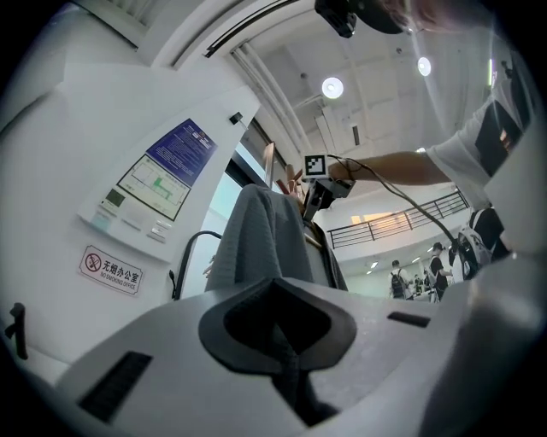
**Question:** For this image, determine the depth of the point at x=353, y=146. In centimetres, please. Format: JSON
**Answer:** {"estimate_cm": 369}

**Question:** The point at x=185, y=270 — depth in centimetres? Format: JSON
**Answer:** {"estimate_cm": 49}

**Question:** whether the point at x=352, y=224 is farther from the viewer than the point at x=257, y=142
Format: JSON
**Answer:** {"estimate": true}

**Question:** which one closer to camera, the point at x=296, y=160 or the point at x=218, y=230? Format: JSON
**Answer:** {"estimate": "point at x=218, y=230"}

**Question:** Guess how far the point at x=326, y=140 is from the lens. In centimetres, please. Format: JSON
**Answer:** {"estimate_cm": 355}

